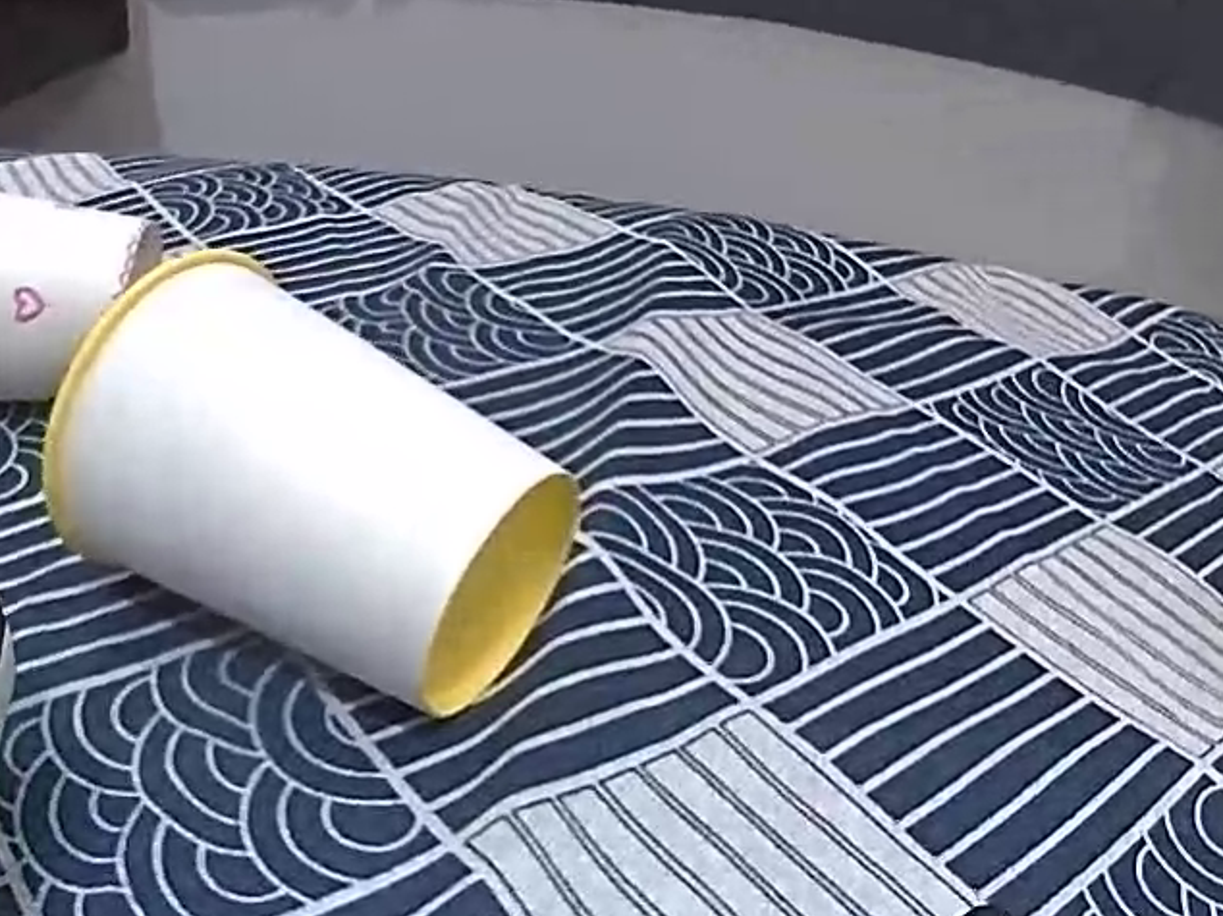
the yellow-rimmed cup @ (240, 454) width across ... 6 centimeters
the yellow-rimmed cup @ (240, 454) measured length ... 11 centimeters
